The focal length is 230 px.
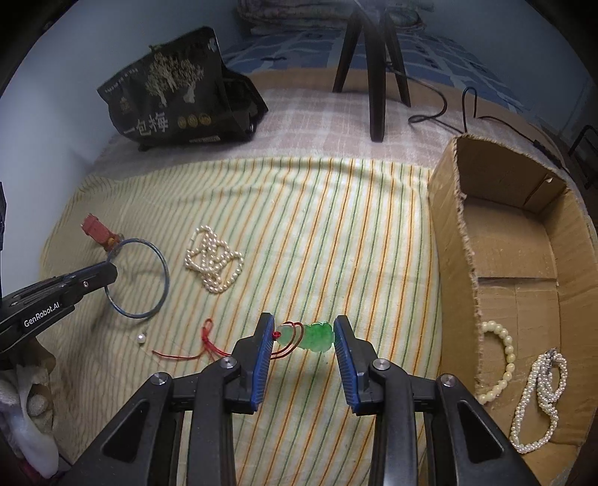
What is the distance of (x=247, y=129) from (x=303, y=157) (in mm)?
89

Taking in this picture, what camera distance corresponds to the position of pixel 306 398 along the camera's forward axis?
0.129 metres

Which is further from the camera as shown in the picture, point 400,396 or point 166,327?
point 166,327

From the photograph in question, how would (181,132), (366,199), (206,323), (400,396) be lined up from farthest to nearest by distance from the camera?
1. (181,132)
2. (366,199)
3. (206,323)
4. (400,396)

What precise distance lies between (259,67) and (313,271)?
0.493m

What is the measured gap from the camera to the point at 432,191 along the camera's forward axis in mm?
158

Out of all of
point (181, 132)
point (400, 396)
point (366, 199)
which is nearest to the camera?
point (400, 396)

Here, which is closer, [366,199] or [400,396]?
[400,396]

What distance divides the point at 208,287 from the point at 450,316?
17.1cm

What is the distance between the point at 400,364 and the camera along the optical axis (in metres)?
0.129

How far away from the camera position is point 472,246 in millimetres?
145

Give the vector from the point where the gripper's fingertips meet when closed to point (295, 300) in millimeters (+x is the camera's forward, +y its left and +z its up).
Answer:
(28, 5, 9)

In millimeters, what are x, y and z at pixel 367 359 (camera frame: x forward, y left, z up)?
(80, -26, -38)

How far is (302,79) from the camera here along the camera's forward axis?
0.294m

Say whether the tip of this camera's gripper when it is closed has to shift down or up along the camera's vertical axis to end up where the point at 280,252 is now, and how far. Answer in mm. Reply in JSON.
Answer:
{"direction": "up", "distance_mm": 42}

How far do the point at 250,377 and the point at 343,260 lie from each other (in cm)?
11.2

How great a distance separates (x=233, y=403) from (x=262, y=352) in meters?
0.026

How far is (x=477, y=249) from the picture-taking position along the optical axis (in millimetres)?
143

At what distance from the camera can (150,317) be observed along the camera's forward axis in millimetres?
166

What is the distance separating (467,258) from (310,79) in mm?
361

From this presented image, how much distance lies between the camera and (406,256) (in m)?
0.157

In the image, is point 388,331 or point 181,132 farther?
point 181,132

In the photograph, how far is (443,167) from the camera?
127 mm

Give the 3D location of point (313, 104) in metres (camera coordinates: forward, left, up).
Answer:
(0.254, -0.016, 0.205)

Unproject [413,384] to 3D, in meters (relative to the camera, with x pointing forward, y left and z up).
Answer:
(0.066, -0.040, -0.045)

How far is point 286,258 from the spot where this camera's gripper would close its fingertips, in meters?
0.056

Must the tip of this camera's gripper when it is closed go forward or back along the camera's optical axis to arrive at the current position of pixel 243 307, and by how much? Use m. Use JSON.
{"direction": "forward", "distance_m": 0.030}
